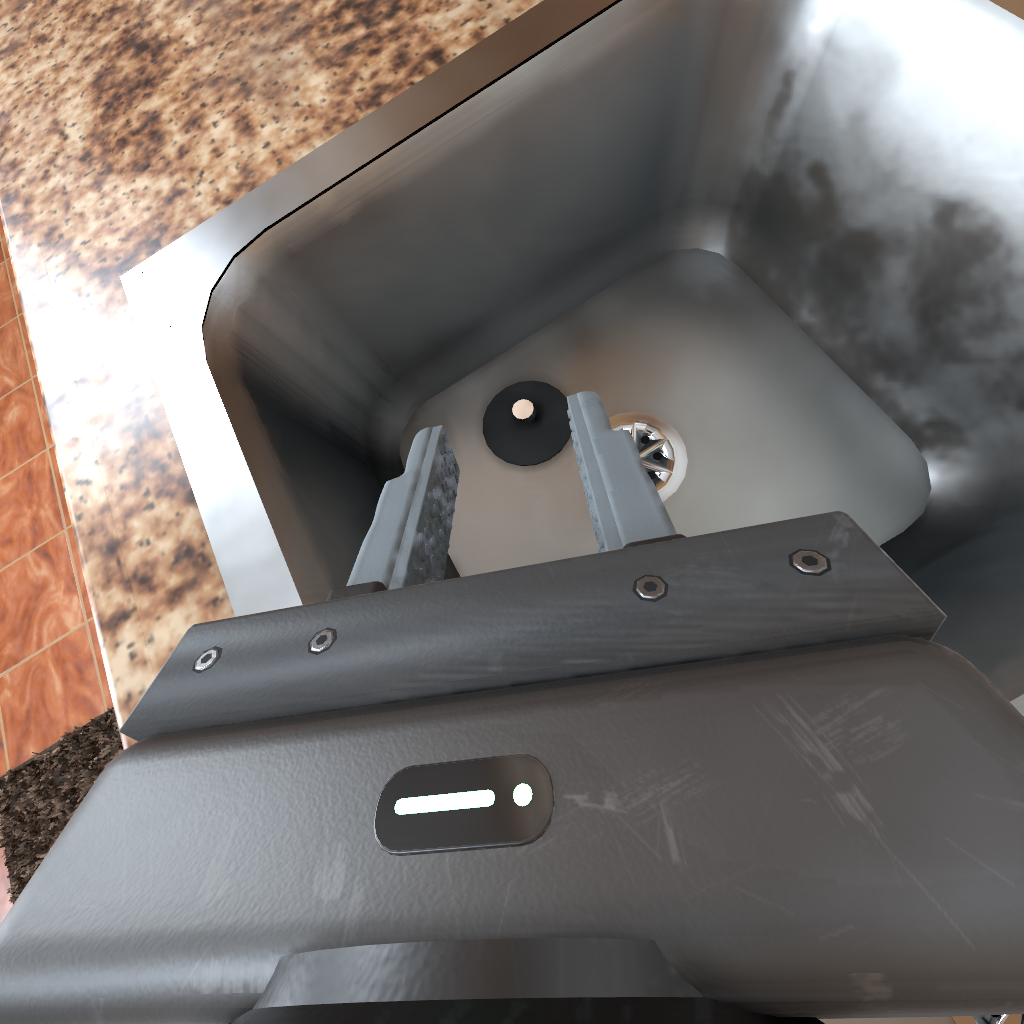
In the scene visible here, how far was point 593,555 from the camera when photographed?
0.219 ft

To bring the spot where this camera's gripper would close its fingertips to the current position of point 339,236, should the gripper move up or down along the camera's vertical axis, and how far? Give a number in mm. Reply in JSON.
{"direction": "up", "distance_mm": 138}

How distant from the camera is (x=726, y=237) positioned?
1.208 ft

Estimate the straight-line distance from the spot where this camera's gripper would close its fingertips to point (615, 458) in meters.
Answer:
0.053

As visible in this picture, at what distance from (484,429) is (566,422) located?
0.073 m

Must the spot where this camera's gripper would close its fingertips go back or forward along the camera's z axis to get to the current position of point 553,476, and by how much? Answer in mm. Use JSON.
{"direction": "forward", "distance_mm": 211}

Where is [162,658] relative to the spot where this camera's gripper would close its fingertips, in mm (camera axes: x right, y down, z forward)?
(-157, 93, 41)

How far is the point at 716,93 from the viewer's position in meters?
0.290

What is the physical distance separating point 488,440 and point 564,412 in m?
0.070

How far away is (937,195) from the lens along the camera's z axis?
0.239 m

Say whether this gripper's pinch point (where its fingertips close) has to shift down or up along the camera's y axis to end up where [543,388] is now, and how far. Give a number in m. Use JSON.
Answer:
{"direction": "up", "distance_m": 0.082}

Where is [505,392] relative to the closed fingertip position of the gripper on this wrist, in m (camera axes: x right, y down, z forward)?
(-0.005, -0.081, 0.233)

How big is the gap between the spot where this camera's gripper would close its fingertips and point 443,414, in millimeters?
257

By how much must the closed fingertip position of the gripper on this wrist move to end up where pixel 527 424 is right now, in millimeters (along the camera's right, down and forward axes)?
(14, -49, 217)

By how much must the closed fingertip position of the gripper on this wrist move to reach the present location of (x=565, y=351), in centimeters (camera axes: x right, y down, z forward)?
(4.9, -11.9, 23.6)

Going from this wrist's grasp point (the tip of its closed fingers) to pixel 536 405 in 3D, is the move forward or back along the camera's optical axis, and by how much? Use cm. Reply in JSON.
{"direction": "forward", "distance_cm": 22.0}

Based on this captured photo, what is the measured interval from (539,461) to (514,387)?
7.5 centimetres

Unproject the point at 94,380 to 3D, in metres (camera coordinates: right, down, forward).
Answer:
(-0.237, -0.075, 0.241)

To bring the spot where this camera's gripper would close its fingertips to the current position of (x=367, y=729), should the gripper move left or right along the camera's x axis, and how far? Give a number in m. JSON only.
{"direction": "left", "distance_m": 0.017}

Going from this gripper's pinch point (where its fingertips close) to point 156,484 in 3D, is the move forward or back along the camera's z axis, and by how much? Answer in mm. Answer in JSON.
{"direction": "forward", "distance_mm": 65}
